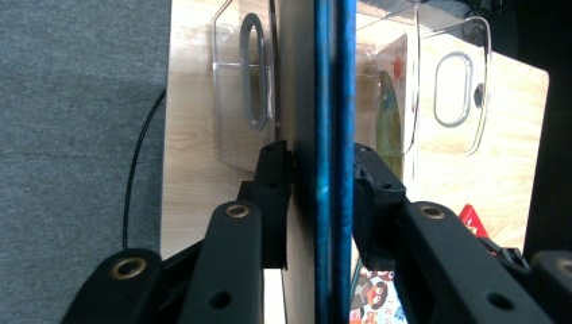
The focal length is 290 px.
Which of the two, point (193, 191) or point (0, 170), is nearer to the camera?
point (193, 191)

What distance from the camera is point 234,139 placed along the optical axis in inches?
12.85

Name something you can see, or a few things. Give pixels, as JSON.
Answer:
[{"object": "clear acrylic book holder", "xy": [466, 81]}]

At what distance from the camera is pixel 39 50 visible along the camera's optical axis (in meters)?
0.73

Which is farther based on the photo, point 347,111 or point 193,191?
point 193,191

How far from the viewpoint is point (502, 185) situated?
0.61 metres

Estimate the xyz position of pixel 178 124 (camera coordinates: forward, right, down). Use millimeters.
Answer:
(299, -110, -38)

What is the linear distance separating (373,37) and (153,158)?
2.387ft

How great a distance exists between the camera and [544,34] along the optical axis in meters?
1.25

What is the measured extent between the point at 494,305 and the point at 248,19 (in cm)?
21.7

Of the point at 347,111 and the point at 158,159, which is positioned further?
the point at 158,159

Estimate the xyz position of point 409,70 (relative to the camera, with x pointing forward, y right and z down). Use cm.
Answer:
(28.2, 11.9, -8.8)

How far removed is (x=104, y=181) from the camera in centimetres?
82.8

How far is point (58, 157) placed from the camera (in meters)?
0.77

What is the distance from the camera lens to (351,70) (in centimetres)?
6.2

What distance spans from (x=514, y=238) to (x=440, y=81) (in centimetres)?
51.7

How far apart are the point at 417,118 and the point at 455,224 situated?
24.0cm

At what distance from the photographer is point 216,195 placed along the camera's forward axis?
12.85 inches
